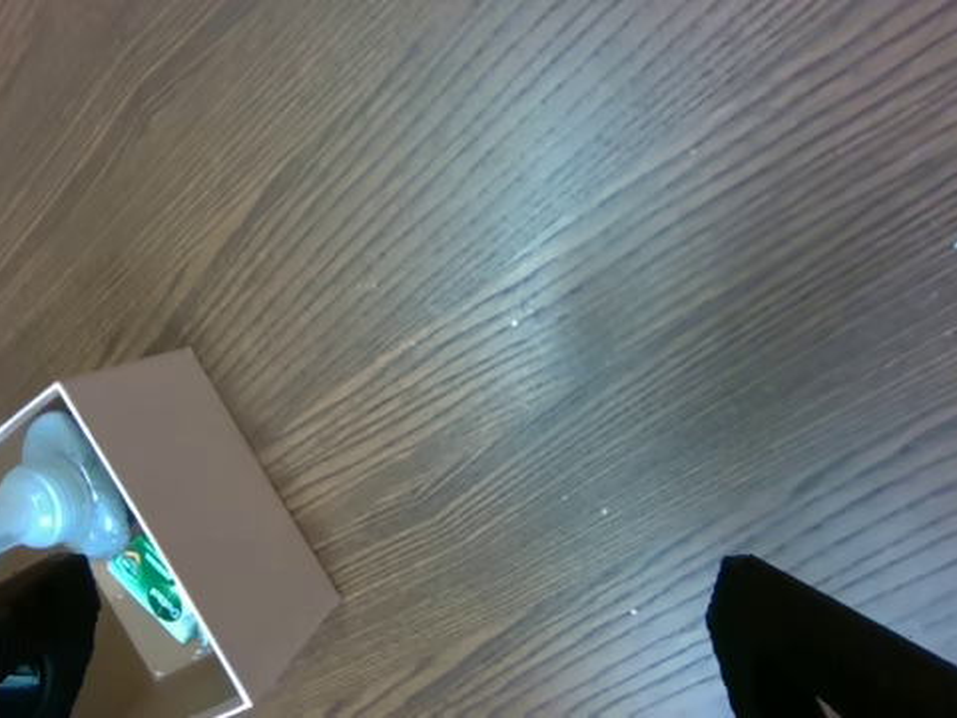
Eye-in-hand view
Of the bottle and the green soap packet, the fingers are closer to the bottle.
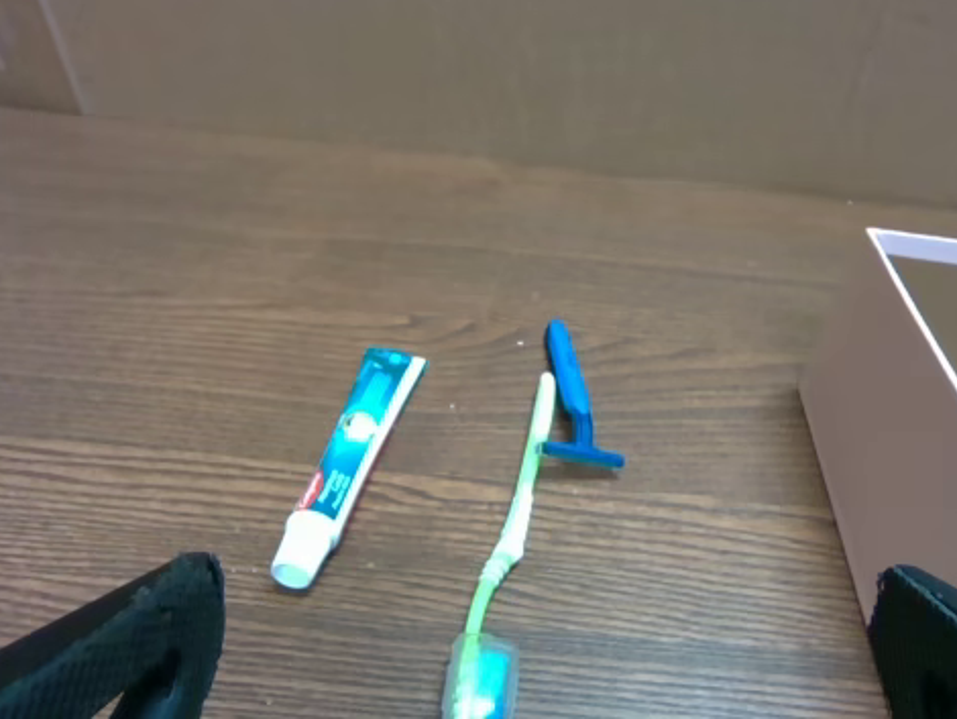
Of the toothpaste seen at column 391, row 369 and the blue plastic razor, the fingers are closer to the blue plastic razor.
